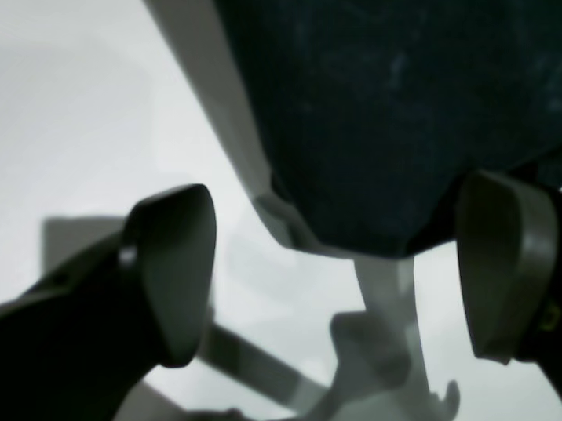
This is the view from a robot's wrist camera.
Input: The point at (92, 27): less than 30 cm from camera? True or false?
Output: true
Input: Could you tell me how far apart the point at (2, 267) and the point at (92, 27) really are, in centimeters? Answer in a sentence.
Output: They're about 6.3 cm apart.
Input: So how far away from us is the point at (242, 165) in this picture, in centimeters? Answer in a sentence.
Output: Its depth is about 12.8 cm.
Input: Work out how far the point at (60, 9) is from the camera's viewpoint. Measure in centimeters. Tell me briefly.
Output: Somewhere near 12.0 cm.
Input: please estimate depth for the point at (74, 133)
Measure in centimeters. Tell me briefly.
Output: About 11.6 cm from the camera.
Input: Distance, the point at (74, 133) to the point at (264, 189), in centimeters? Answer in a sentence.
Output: They're about 4.9 cm apart.
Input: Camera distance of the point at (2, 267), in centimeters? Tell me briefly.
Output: About 10.8 cm.
